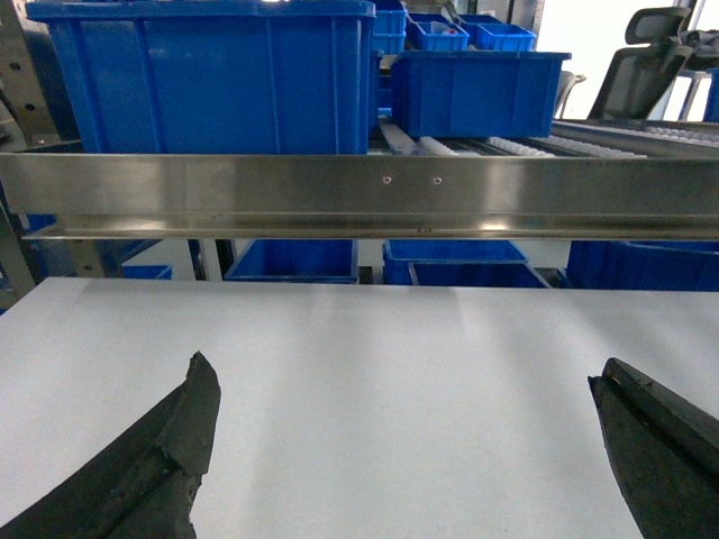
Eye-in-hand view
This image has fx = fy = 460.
Prompt: Need depth of pixel 398,93 from the camera. Tell me briefly.
Response: The image puts pixel 398,93 at a depth of 1016 mm.

Prompt: depth from camera for pixel 103,498
Tell me briefly.
Response: By my estimate, pixel 103,498 is 69 mm from the camera.

Prompt: Tell which is farther away: pixel 317,460 or pixel 360,308. Answer in a sentence.
Response: Comparing pixel 360,308 and pixel 317,460, the more distant object is pixel 360,308.

Prompt: Which sits in front relative to the camera, pixel 257,465 or pixel 316,100? Answer in a sentence.
Response: Checking pixel 257,465 against pixel 316,100, the one with less depth is pixel 257,465.

Prompt: Pixel 25,126 — depth? Tell me briefly.
Response: Measured from the camera, pixel 25,126 is 603 mm away.

Prompt: Estimate the real-world distance between pixel 25,126 and pixel 257,465. Tell me briefly.
Response: Going straight from pixel 25,126 to pixel 257,465 covers 563 mm.

